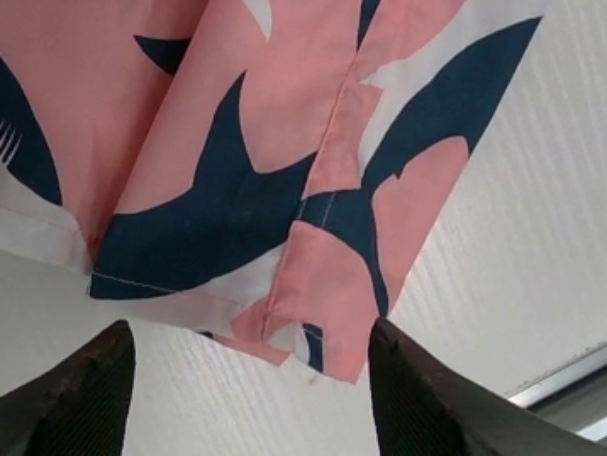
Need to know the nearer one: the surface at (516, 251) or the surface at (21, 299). the surface at (21, 299)
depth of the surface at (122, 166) 20.2cm
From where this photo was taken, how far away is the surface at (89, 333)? 21.0cm
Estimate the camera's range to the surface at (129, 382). 13.8cm
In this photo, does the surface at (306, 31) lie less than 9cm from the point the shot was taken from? nope
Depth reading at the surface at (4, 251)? 19.8cm
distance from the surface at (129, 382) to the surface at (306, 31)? 12.3cm
